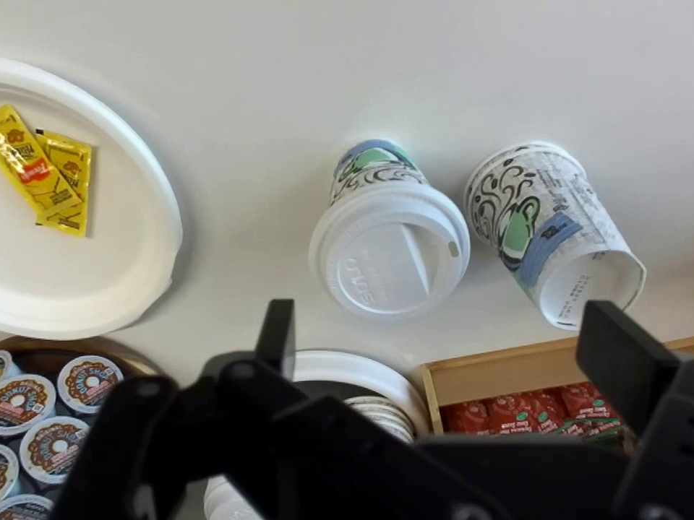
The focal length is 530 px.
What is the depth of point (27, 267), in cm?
42.5
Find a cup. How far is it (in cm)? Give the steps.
Pixel: (537, 215)
Edges: (504, 265), (602, 205)
Size in the image = √((602 - 504)² + (265 - 205)²) = 115 px
True size ≈ 6.9 cm
Depth = focal length · true size / size in the image = 530 · 6.9 / 115 = 31.8 cm
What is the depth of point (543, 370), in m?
0.476
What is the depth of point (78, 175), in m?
0.379
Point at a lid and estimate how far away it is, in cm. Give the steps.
Pixel: (389, 253)
Edges: (327, 287), (460, 213)
Size in the image = √((460 - 327)² + (287 - 213)²) = 152 px
True size ≈ 8.3 cm
Depth = focal length · true size / size in the image = 530 · 8.3 / 152 = 28.9 cm
